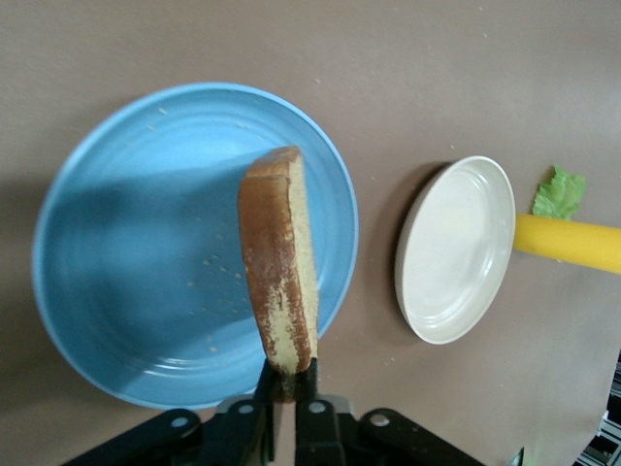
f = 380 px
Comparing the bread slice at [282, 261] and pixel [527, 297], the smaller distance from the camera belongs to the bread slice at [282, 261].
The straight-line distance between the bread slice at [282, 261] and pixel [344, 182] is 0.168 m.
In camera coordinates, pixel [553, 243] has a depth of 0.452 m.
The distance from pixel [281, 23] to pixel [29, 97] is 0.153 m.
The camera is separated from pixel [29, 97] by 0.178 m.
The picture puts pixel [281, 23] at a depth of 0.247 m.
